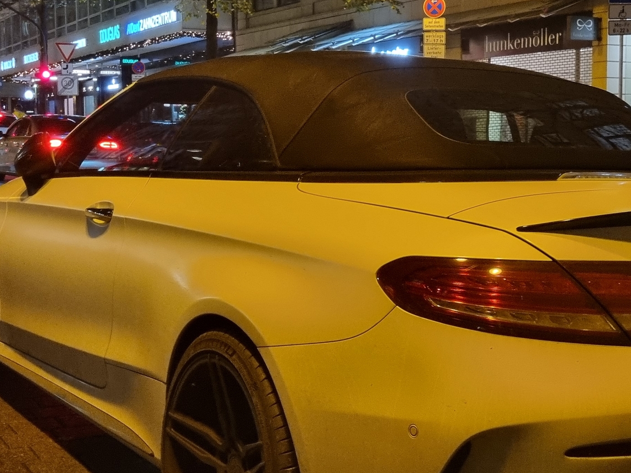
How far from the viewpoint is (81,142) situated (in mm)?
4434

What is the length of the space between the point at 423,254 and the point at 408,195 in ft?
1.09

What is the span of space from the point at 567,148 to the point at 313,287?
3.24 ft

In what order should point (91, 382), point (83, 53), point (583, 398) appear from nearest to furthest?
point (583, 398) → point (91, 382) → point (83, 53)

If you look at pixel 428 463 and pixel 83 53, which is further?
pixel 83 53

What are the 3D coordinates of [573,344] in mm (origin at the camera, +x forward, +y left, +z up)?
(2163, -527, -221)

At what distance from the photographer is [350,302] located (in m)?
2.44

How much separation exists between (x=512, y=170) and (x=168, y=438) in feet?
4.05

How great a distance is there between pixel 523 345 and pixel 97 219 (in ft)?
6.38

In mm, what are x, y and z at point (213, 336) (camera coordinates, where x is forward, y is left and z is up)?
(2828, 262, -260)

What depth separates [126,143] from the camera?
556 centimetres

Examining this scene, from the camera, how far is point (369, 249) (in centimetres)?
246

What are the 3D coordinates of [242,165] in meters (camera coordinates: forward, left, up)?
(3.30, 0.22, 0.22)

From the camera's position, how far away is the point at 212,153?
3.51m

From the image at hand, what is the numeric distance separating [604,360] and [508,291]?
9.4 inches

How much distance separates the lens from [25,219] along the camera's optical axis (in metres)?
4.44

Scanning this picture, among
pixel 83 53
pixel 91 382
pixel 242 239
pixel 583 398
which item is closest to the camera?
pixel 583 398

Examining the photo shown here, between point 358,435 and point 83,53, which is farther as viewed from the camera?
point 83,53

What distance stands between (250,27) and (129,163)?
29991 mm

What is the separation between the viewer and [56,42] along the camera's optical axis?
26591 mm

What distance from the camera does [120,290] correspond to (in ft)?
11.4

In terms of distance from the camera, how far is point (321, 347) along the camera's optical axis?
2.47 metres

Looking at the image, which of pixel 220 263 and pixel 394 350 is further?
pixel 220 263
